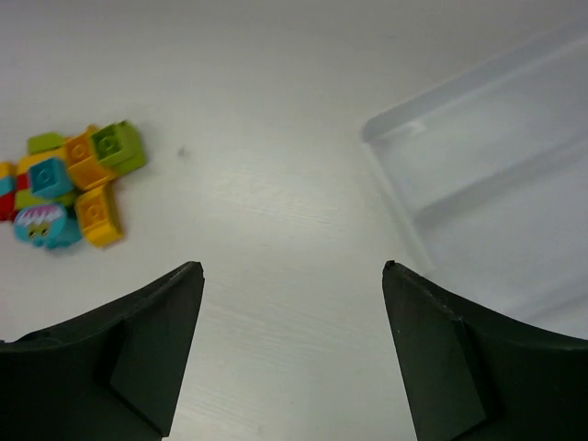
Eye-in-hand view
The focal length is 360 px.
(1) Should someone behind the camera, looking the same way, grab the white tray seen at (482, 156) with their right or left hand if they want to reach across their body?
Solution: left
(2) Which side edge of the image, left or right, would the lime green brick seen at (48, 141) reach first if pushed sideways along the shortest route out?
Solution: left
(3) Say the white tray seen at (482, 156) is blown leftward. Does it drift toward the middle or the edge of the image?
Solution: the middle
